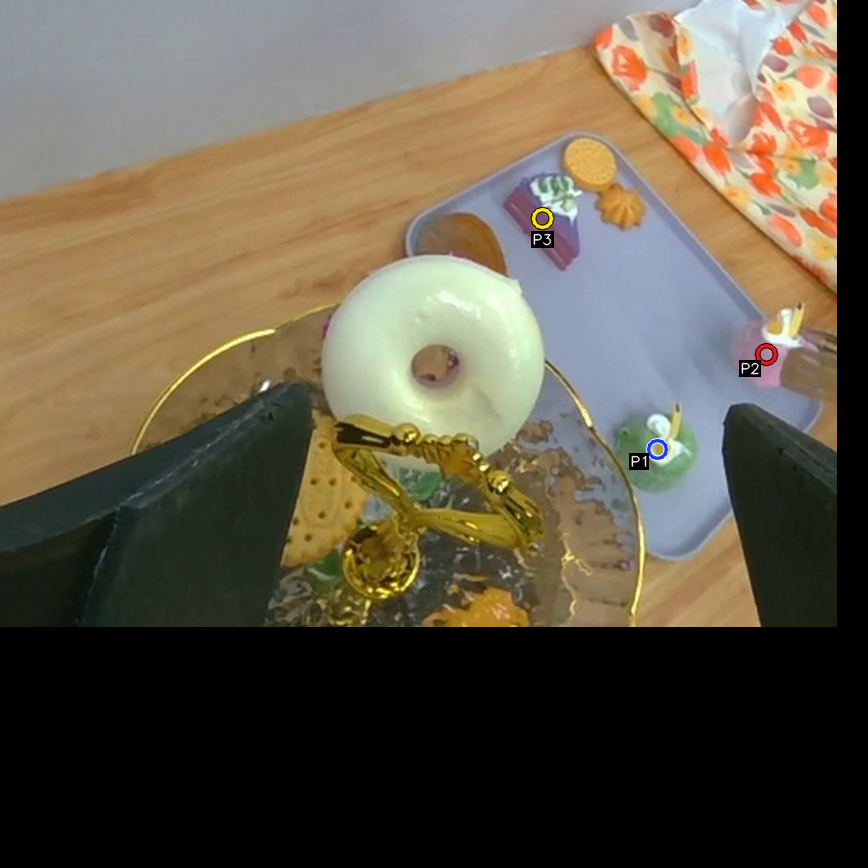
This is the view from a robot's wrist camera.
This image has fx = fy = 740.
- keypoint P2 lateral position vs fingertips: Right by 172 millimeters
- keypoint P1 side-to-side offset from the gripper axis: Right by 92 millimeters
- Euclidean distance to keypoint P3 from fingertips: 417 millimeters
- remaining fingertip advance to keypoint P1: 168 millimeters
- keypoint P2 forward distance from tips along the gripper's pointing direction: 233 millimeters
